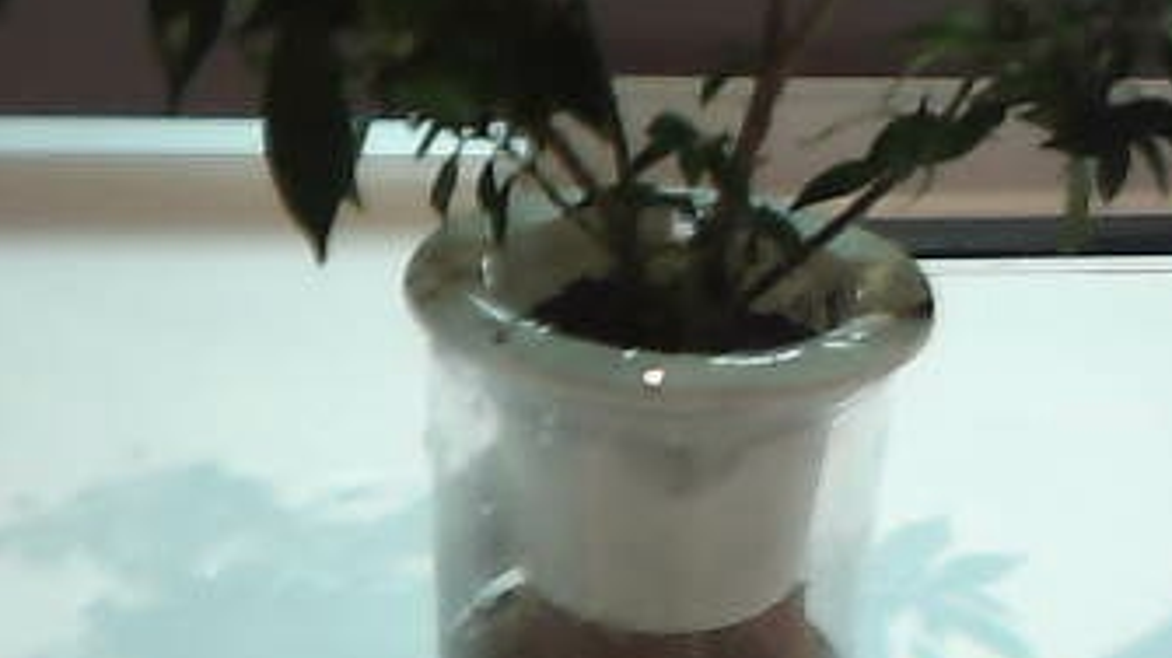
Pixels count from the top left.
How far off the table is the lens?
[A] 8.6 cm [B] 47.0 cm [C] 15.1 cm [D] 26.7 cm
D

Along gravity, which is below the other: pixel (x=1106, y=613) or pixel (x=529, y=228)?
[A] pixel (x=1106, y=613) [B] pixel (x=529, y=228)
A

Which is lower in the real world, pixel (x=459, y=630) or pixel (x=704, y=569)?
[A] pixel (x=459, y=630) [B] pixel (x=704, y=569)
A

